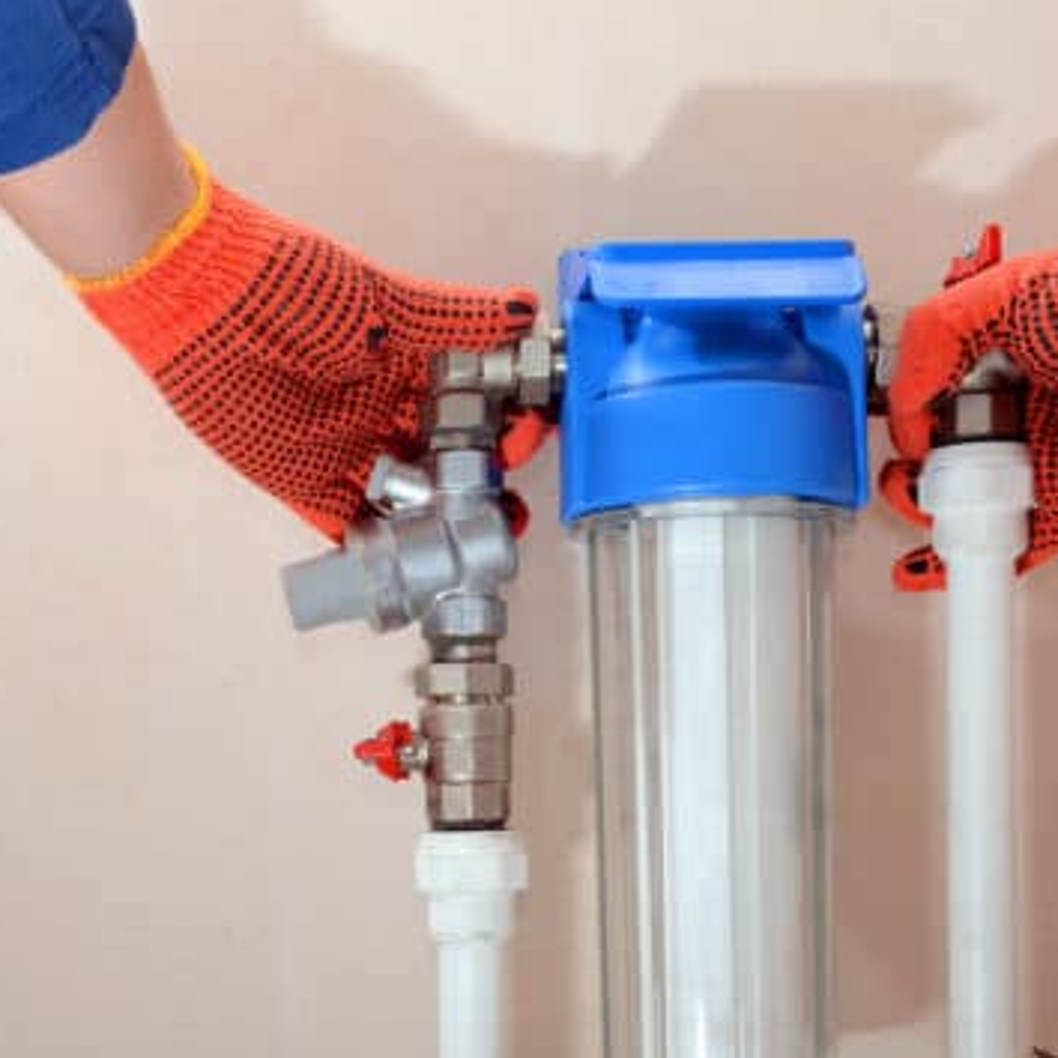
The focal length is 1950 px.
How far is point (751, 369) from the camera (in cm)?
73.0
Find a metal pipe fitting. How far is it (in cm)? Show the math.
Position in the image: (440, 575)
Opposite edges: (428, 820), (464, 354)
Span in pixels = sqrt((464 - 428)^2 + (820 - 354)^2) = 467 px
True span: about 18.6 cm
Distance = focal length * true span / span in pixels = 1950 * 18.6 / 467 = 77.7 cm
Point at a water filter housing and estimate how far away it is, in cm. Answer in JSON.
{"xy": [715, 656], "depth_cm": 73.7}
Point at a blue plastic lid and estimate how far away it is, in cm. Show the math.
Position in the image: (712, 375)
Opposite edges: (566, 390), (865, 360)
Span in pixels = sqrt((865 - 566)^2 + (390 - 360)^2) = 301 px
True span: about 11.3 cm
Distance = focal length * true span / span in pixels = 1950 * 11.3 / 301 = 73.2 cm
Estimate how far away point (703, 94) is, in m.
0.92
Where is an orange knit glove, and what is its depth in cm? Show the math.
Position in the image: (288, 348)
Opposite edges: (73, 282), (425, 390)
Span in pixels = sqrt((425 - 73)^2 + (390 - 282)^2) = 368 px
True span: about 13.8 cm
Distance = focal length * true span / span in pixels = 1950 * 13.8 / 368 = 73.1 cm
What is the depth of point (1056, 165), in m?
0.91
